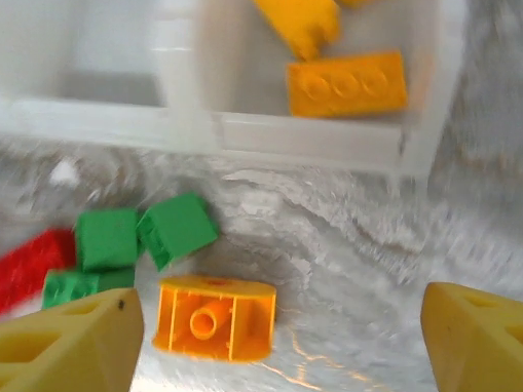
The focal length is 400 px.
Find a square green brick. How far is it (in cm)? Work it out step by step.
Location: (175, 227)
Edges: (162, 203), (189, 252)
Size in pixels = sqrt((189 - 162)^2 + (252 - 203)^2) = 56 px
Real size ≈ 3.1 cm
Depth = focal length * real size / size in pixels = 400 * 3.1 / 56 = 22.1 cm
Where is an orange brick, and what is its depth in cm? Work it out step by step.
Location: (364, 85)
Edges: (289, 93), (404, 81)
Size in pixels = sqrt((404 - 289)^2 + (93 - 81)^2) = 116 px
Real size ≈ 6.3 cm
Depth = focal length * real size / size in pixels = 400 * 6.3 / 116 = 21.7 cm
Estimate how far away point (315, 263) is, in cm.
22.8
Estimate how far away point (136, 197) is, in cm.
25.2
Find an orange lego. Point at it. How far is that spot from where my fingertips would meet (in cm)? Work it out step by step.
Where the fingertips would meet: at (282, 305), depth ≈ 9.3 cm
Orange lego: at (211, 317), depth ≈ 19.6 cm
Ahead = object depth - fingertip depth = 19.6 - 9.3 = 10.3 cm
Right of the fingertips ≈ -3.4 cm
Down from the fingertips ≈ 4.5 cm
Distance = sqrt(ahead^2 + right^2 + down^2) = sqrt(10.3^2 + (-3.4)^2 + 4.5^2) = 11.7 cm
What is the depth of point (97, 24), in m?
0.272
